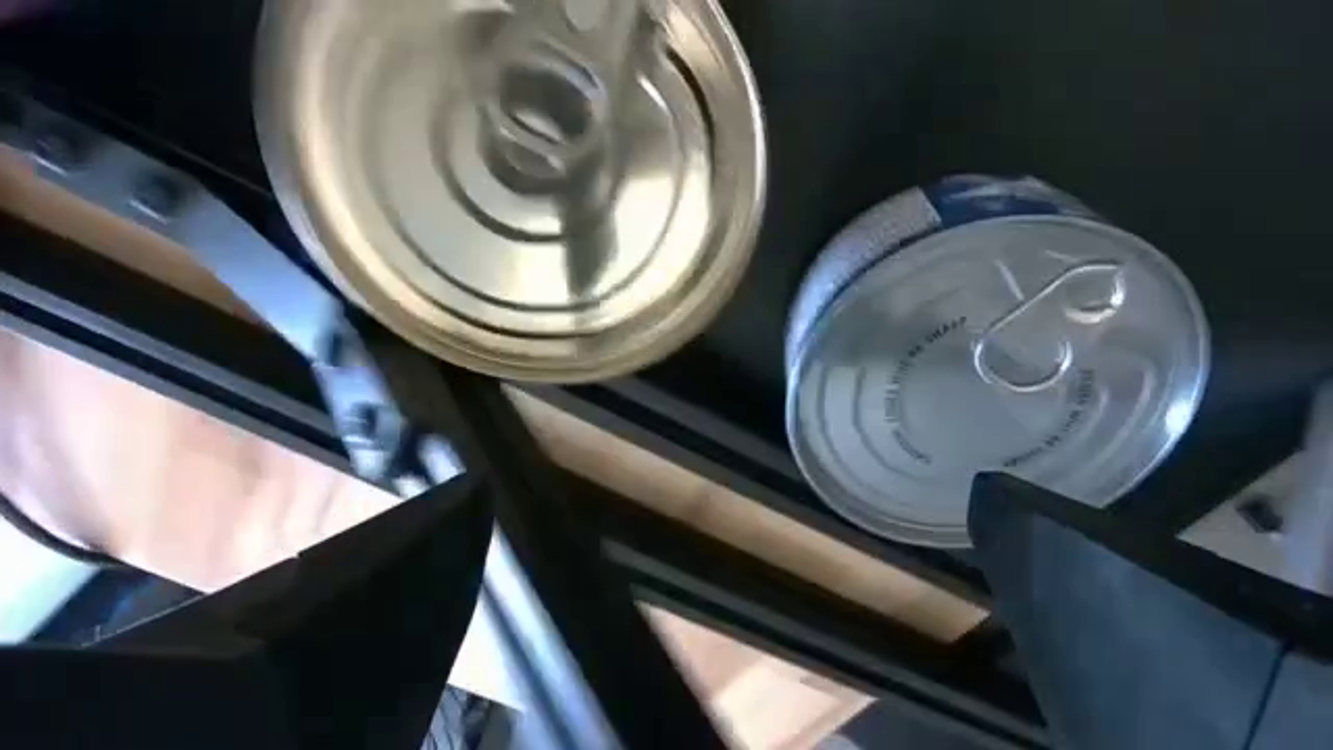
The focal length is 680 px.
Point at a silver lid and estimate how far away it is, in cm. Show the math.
Position in the image: (515, 157)
Opposite edges: (280, 190), (761, 190)
Size in the image = 761 - 280 = 481 px
Actual size ≈ 8.2 cm
Distance from the camera = focal length · actual size / size in the image = 680 · 8.2 / 481 = 11.6 cm
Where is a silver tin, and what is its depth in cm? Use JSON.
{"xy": [996, 330], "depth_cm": 14.1}
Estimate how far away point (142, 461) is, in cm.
21.0
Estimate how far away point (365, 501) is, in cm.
21.2
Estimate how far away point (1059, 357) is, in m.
0.143
